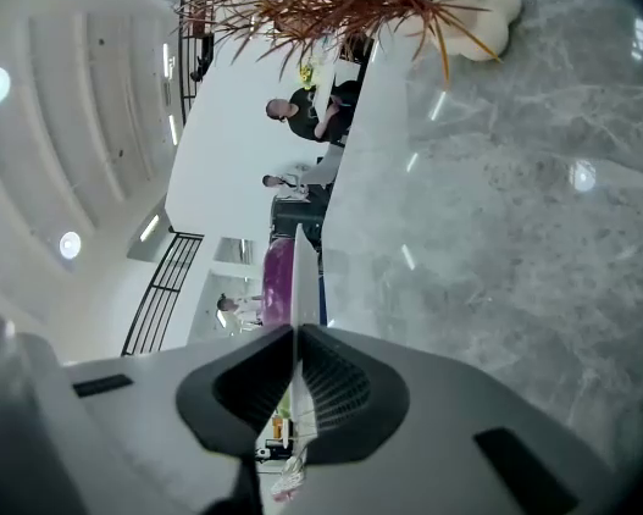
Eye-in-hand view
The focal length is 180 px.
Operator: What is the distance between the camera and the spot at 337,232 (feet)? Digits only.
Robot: 2
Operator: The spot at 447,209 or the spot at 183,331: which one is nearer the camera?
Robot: spot at 447,209
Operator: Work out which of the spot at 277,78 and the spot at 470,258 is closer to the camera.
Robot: spot at 470,258
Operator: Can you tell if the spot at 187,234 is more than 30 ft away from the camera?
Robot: No.
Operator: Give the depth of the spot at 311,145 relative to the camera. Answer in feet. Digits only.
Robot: 9
